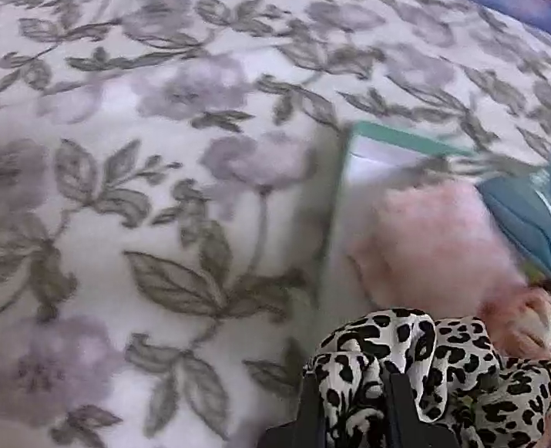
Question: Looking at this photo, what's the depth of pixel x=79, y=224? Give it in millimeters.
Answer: About 250 mm.

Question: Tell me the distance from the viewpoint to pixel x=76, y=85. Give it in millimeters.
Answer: About 305 mm.

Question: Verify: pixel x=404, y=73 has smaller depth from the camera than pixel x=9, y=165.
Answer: No.

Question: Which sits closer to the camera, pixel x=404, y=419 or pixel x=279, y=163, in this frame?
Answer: Pixel x=404, y=419.

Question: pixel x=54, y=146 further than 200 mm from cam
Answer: Yes.

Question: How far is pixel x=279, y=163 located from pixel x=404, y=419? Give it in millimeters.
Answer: About 212 mm.

